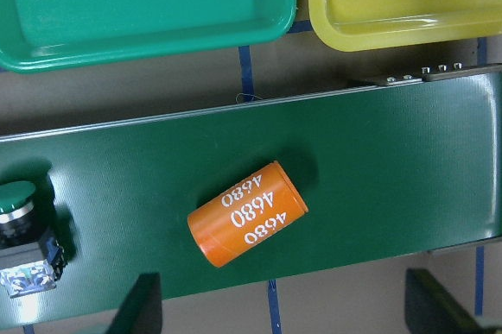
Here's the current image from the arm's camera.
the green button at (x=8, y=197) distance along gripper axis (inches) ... 4.6
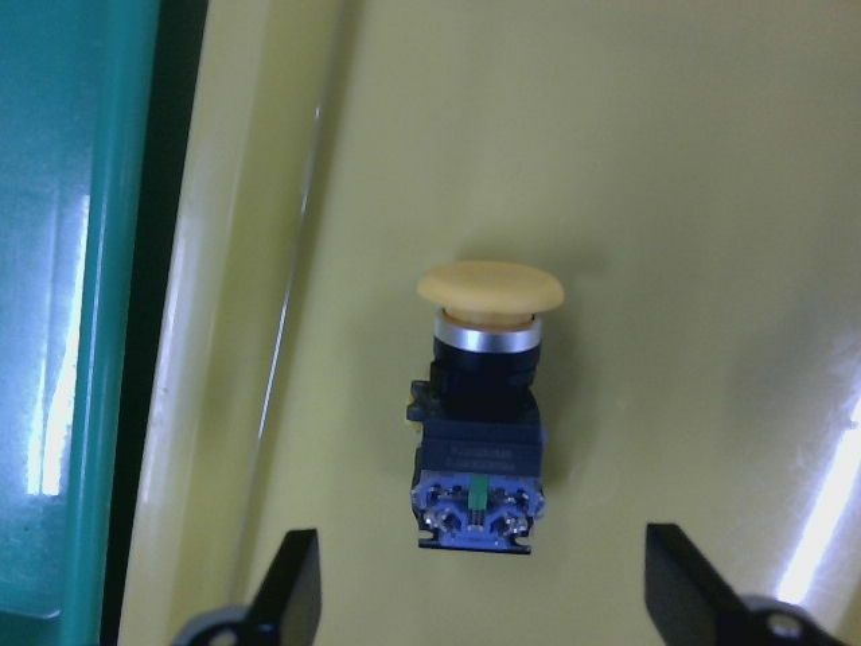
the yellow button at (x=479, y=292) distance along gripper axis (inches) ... 0.2
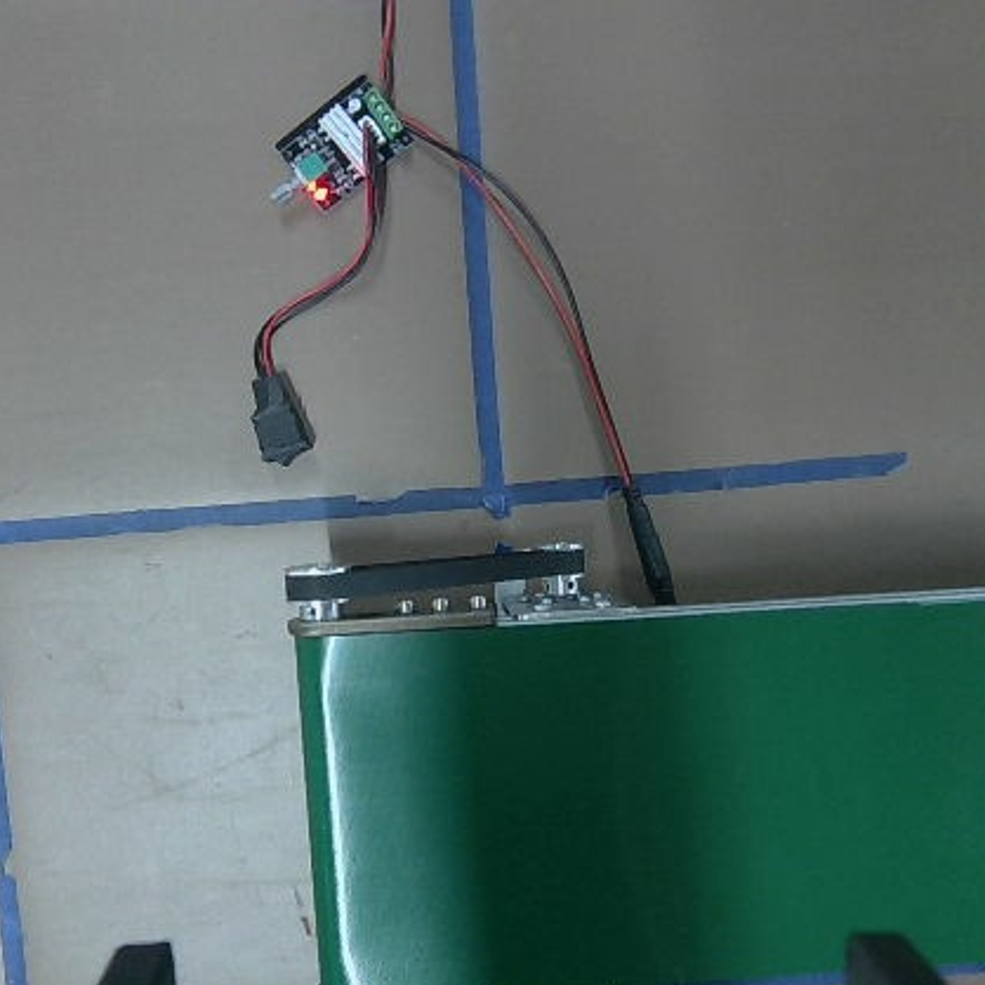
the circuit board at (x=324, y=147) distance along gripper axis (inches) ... 13.3
